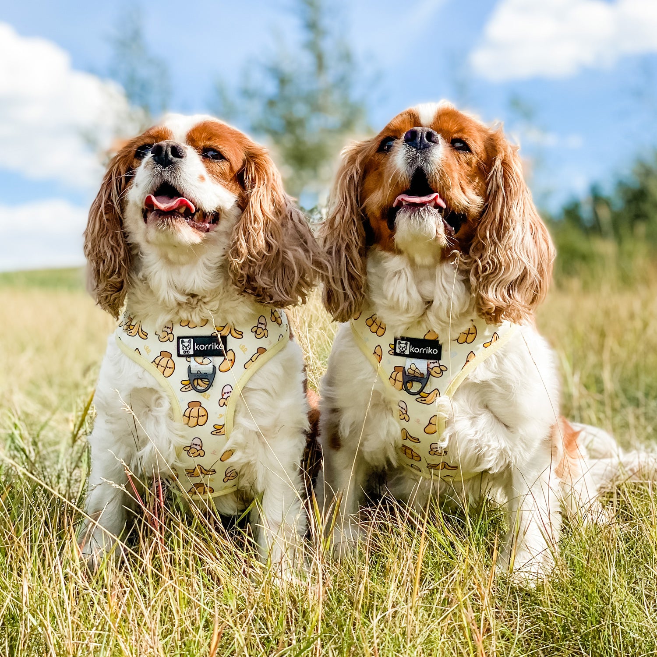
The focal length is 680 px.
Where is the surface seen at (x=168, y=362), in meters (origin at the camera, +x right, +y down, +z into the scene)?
(-0.57, 0.12, 2.45)

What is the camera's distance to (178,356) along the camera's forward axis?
8.07 ft

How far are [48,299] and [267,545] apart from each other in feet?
33.9

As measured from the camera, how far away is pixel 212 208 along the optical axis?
2500 millimetres

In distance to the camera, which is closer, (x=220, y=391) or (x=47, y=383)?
(x=220, y=391)

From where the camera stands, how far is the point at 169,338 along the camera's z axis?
2484mm

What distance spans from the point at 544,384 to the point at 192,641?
58.4 inches

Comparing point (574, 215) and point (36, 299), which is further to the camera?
point (574, 215)

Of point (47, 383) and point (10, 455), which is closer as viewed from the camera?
point (10, 455)

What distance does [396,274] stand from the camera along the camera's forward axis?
99.4 inches

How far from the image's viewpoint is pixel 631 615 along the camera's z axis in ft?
6.29

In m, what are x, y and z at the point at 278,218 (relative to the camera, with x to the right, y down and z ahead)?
(-0.19, -0.42, 2.63)

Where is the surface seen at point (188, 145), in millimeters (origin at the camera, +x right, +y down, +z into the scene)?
(-513, -674, 2506)

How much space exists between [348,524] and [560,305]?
19.5 feet

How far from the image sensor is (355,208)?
265cm

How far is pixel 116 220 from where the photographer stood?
2.67 m

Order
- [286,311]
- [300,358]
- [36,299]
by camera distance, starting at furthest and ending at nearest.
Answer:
1. [36,299]
2. [286,311]
3. [300,358]

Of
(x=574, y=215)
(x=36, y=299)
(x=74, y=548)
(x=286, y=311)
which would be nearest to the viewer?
(x=74, y=548)

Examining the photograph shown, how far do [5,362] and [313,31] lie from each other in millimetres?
20216

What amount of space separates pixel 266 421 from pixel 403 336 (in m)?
0.60

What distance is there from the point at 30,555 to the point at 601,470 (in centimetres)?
247

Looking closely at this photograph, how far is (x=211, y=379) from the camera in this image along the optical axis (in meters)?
2.44

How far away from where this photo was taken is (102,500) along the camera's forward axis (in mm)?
2557
